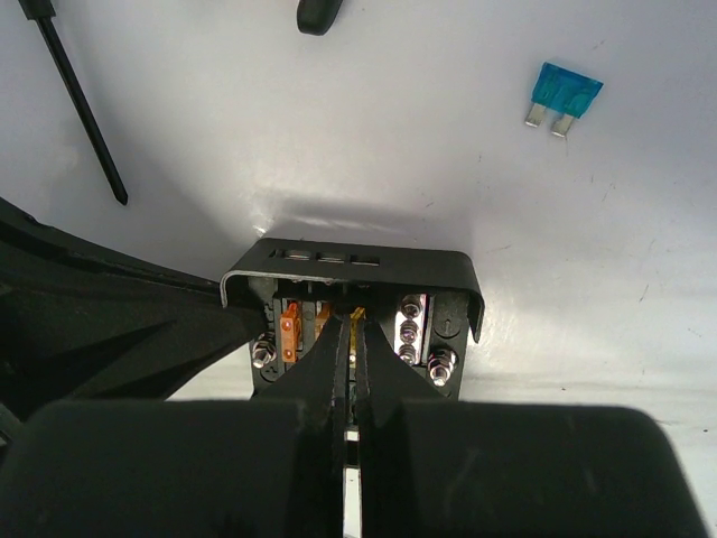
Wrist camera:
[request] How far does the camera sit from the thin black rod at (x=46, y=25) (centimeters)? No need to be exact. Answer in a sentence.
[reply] The thin black rod at (x=46, y=25) is at a depth of 14 centimetres.
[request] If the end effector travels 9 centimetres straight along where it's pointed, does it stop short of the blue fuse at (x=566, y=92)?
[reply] Nope.
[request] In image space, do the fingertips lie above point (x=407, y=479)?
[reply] Yep.
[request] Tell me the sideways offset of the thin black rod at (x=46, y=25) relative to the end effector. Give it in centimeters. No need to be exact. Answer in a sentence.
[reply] To line the gripper up with the thin black rod at (x=46, y=25), it needs to move 10 centimetres left.
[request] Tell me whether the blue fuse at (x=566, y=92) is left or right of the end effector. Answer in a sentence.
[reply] Relative to my fingers, the blue fuse at (x=566, y=92) is on my right.
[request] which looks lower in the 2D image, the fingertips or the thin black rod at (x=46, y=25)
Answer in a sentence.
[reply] The fingertips are lower in the 2D image.
